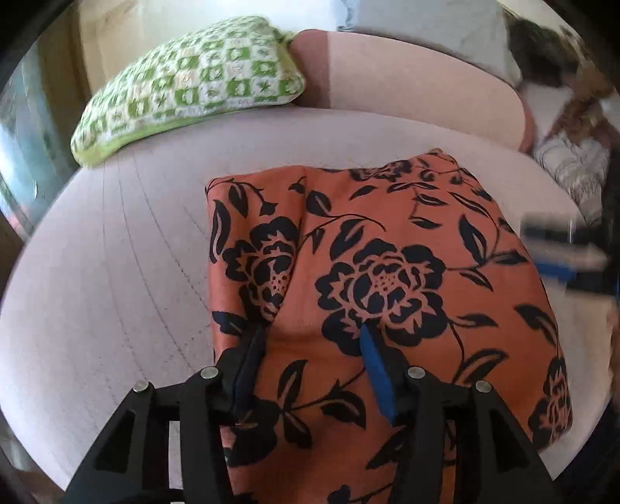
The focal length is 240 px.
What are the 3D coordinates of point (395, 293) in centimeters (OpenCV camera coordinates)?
(4.8, 1.9, 12.4)

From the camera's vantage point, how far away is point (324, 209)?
160mm

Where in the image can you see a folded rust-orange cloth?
(388, 248)

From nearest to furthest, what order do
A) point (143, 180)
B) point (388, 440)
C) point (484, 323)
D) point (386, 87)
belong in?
point (388, 440), point (484, 323), point (143, 180), point (386, 87)

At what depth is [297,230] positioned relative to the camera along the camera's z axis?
0.148 metres

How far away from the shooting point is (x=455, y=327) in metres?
0.109

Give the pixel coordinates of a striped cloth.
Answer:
[574, 171]

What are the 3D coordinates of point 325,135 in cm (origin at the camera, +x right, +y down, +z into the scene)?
(2.6, -19.3, 32.8)

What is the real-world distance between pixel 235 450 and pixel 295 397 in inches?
1.45

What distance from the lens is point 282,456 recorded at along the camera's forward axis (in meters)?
0.073

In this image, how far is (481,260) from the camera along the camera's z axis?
0.132 m

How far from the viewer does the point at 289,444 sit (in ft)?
0.253

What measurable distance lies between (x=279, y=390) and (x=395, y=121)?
1.674ft

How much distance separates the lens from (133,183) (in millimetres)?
257

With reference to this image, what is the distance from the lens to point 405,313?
11.9 cm

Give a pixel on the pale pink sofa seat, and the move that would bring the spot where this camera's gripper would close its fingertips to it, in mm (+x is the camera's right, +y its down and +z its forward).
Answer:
[116,252], offset (-194, -43, 51)

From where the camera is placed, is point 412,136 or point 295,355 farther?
point 412,136

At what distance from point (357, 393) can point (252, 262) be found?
0.294ft

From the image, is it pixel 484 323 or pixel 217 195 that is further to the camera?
pixel 217 195

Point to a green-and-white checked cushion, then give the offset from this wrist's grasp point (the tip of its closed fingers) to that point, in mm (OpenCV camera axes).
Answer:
(186, 85), offset (-215, -342, 160)

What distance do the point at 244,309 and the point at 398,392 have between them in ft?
0.274
